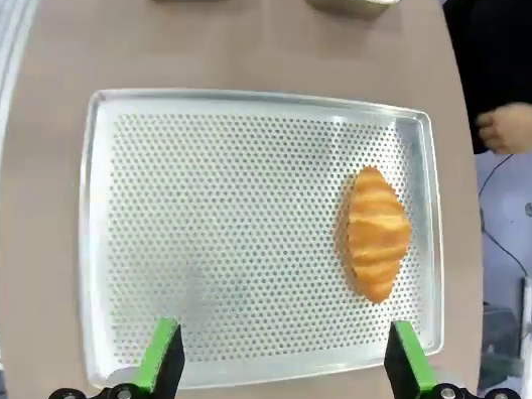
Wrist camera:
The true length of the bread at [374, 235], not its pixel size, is 141 mm.
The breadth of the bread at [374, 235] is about 66 mm.
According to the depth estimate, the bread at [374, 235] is 357 mm from the camera.
